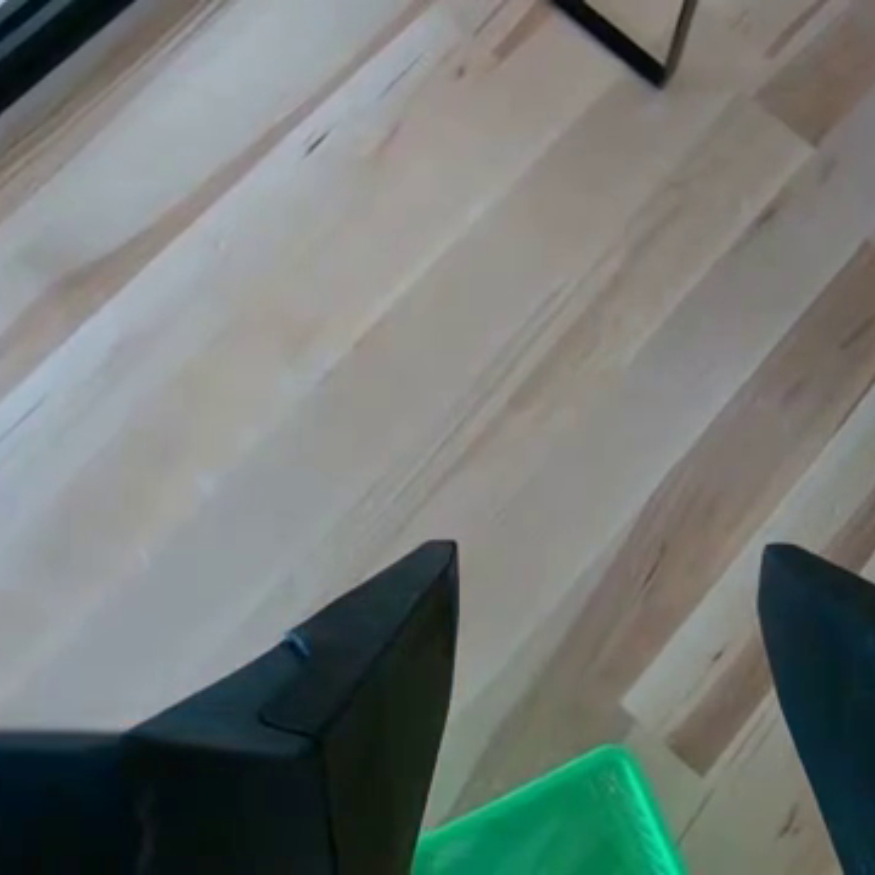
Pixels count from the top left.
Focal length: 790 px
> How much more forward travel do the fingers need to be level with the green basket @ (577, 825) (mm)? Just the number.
139
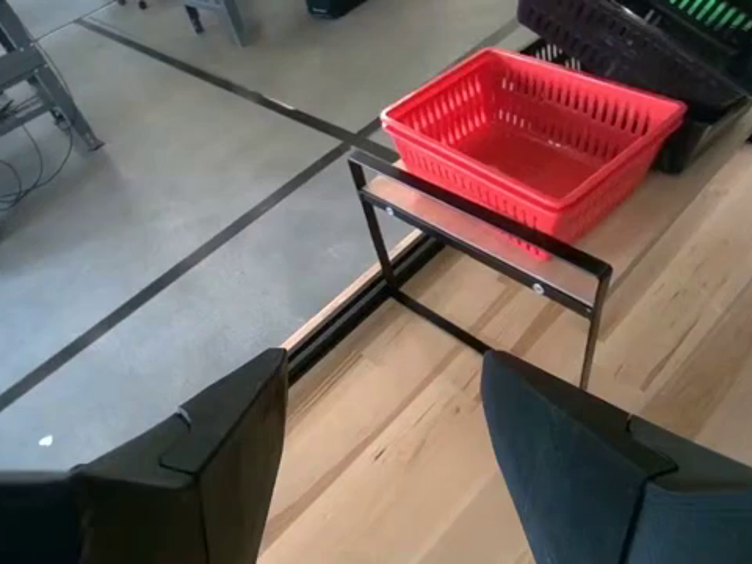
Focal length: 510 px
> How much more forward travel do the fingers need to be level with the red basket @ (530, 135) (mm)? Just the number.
335
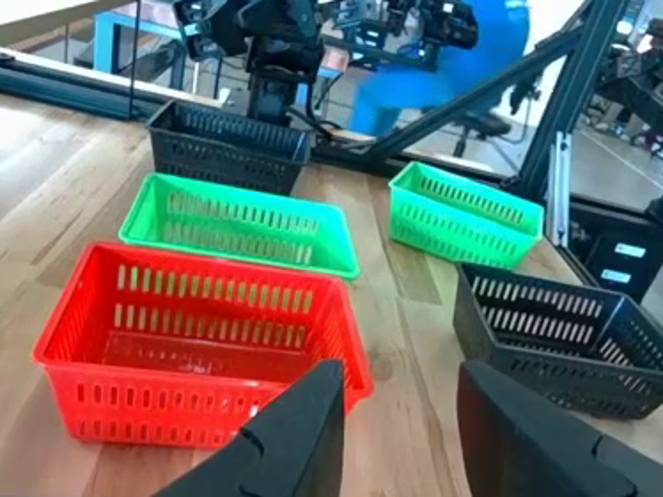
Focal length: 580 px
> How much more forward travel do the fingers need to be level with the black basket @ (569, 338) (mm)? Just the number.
349
